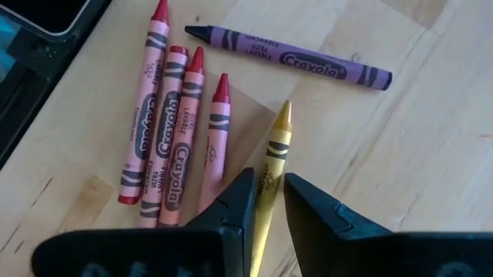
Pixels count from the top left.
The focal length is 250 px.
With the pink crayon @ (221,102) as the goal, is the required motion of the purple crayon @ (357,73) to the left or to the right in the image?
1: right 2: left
2
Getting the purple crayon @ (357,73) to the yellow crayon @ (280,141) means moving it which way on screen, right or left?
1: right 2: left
2
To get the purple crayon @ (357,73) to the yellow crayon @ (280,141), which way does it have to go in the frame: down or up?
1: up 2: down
2
